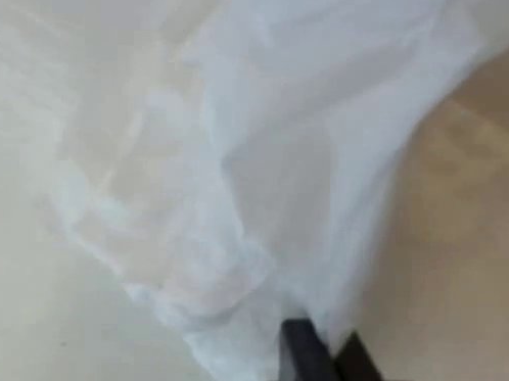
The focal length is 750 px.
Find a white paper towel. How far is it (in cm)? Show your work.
Location: (235, 142)
Opposite edges: (155, 23), (395, 172)
Size in the image = √((395 − 155)² + (172 − 23)²) = 282 px
Real size ≈ 6.0 cm
Depth = focal length × real size / size in the image = 750 × 6.0 / 282 = 16.0 cm
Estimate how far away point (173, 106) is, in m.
0.164
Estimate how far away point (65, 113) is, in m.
0.172
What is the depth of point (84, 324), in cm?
20.0
